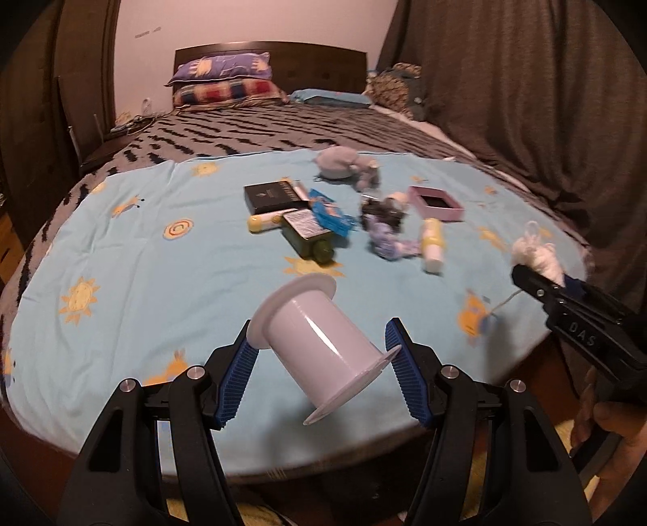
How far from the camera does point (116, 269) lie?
0.743 feet

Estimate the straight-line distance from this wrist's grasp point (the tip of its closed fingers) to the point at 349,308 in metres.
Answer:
0.10

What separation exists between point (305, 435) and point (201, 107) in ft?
5.14

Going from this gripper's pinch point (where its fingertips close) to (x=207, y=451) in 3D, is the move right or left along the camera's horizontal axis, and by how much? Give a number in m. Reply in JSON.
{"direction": "left", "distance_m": 0.027}

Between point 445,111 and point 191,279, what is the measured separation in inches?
62.81

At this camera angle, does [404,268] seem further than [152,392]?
Yes

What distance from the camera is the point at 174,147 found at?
23.79 inches

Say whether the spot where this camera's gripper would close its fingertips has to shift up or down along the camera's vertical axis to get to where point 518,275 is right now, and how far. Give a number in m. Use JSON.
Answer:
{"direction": "up", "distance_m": 0.023}

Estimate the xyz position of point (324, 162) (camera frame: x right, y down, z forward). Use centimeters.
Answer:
(0.0, -17.5, 42.3)

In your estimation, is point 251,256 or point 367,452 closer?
point 367,452

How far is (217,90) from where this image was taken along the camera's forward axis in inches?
43.38

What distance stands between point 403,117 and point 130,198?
1677 mm

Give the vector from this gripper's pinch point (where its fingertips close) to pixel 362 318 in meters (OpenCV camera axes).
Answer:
(0.035, 0.018, 0.091)

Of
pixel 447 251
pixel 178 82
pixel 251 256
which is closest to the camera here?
pixel 251 256

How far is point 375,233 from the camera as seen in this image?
285 mm

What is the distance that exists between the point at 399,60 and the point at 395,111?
0.61m

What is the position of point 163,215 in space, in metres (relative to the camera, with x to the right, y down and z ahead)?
(-0.242, -0.068, 0.316)

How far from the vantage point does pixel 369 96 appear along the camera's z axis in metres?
1.68

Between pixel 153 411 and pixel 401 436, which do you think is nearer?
pixel 153 411

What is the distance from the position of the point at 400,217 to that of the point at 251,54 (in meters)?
1.62

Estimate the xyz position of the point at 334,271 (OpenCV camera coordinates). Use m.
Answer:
(0.011, 0.011, 0.264)

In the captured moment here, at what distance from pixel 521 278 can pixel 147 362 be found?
0.31 metres

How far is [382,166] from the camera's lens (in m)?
0.53

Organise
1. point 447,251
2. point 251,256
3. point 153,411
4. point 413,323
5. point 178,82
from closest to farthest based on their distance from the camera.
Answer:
point 153,411
point 413,323
point 251,256
point 447,251
point 178,82

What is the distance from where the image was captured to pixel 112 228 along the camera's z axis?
11.10 inches

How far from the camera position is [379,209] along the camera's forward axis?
0.34 m

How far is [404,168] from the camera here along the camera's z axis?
54.1 cm
